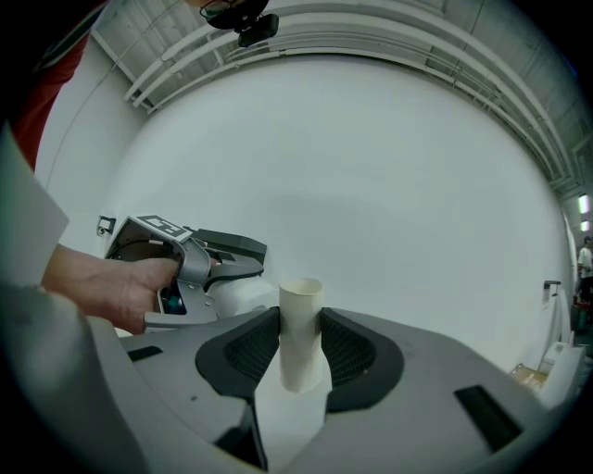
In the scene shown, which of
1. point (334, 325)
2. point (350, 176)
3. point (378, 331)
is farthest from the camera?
point (350, 176)

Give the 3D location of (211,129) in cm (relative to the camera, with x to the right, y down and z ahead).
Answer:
(-36.0, -45.1, 43.6)

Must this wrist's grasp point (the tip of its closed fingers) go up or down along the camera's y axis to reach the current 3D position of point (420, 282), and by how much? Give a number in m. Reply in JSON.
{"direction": "down", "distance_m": 0.041}

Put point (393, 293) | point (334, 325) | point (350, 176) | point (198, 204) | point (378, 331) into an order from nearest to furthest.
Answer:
point (378, 331), point (334, 325), point (393, 293), point (350, 176), point (198, 204)

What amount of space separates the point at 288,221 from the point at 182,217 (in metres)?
0.351

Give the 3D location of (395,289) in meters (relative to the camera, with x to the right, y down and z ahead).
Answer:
(0.193, 0.103, 0.238)

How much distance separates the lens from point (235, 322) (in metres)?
0.076

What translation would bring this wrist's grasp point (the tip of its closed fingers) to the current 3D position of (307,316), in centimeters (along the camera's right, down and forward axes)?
(1.3, 0.7, -0.9)

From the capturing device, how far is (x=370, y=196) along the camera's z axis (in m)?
0.280

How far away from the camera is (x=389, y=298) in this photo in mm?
237

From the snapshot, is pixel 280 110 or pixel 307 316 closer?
pixel 307 316

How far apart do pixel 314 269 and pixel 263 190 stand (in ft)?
0.723

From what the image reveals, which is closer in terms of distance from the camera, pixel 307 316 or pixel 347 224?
pixel 307 316

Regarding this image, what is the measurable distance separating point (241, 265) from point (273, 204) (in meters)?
0.179

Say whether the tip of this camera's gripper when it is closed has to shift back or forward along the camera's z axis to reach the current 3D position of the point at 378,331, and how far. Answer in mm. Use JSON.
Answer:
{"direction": "back", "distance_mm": 46}

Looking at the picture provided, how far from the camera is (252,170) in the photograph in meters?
0.342

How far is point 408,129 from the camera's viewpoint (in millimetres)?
306

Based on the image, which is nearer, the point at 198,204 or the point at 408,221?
the point at 408,221

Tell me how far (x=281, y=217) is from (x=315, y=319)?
0.781 ft

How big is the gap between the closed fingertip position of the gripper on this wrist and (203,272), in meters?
0.095

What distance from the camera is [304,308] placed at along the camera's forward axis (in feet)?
0.320

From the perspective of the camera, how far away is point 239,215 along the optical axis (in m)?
0.324

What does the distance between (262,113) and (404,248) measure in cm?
60.6

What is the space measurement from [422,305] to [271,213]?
39.2 cm

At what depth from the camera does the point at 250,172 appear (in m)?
0.342

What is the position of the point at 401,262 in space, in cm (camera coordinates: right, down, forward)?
(21.0, 5.0, 24.5)

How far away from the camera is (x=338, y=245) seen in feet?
0.897
